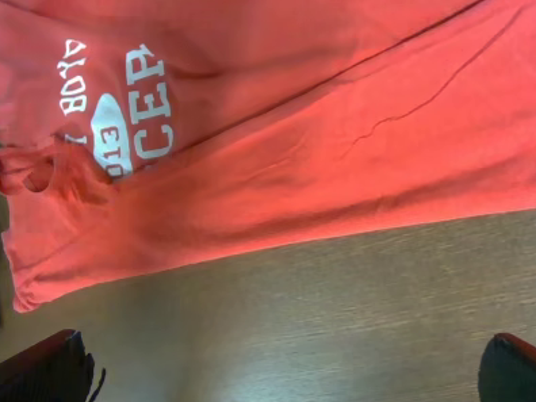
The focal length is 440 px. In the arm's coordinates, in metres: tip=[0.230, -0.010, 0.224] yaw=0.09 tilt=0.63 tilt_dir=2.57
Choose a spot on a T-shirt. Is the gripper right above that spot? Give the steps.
T-shirt: pixel (256, 100)
Going straight down, the gripper lands at: (460, 228)
Error right in the image ≈ -0.164 m
Error up in the image ≈ 0.097 m
Image right, in the arm's axes = (cos(yaw), sin(yaw)) = (cos(0.09), sin(0.09)) = (0.996, 0.090)
Image up, in the arm's axes = (-sin(yaw), cos(yaw)) = (-0.090, 0.996)
Move = error right × image right + error up × image up = -0.164 × (0.996, 0.090) + 0.097 × (-0.090, 0.996) = (-0.172, 0.082) m
Target = tip + move = (0.230, -0.010) + (-0.172, 0.082) = (0.058, 0.072) m
Distance to move = √((-0.172)² + 0.082²) = 0.191 m
Lined up (within 0.02 m)? 0.191 ≥ 0.02, so no
